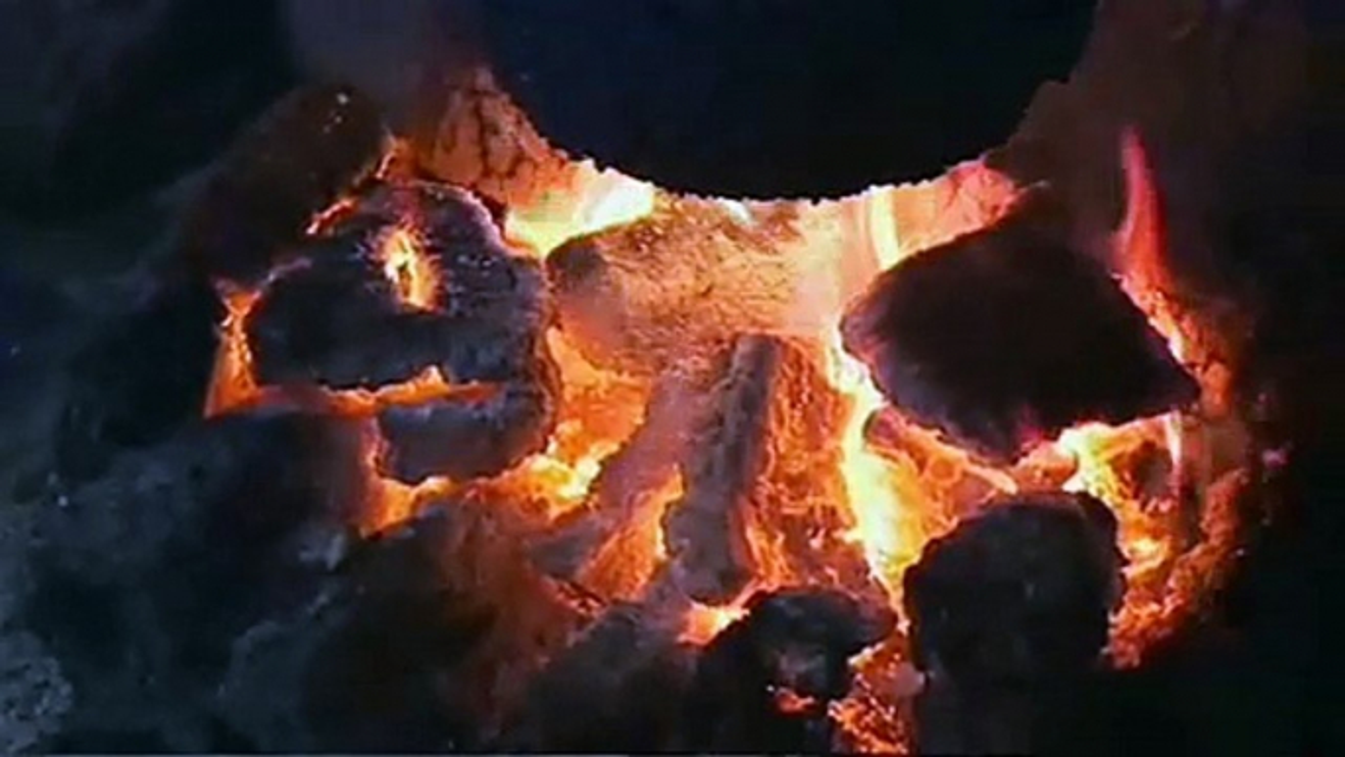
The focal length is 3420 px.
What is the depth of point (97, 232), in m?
1.498
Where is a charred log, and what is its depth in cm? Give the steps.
Pixel: (1010, 342)
Opposite edges: (846, 314), (1195, 385)
Size in the image = √((1195 − 846)² + (385 − 314)²) = 356 px
Real size ≈ 13.0 cm
Depth = focal length × real size ÷ size in the image = 3420 × 13.0 ÷ 356 = 124.9 cm
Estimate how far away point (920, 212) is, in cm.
134.8
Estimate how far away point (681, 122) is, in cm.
112.8
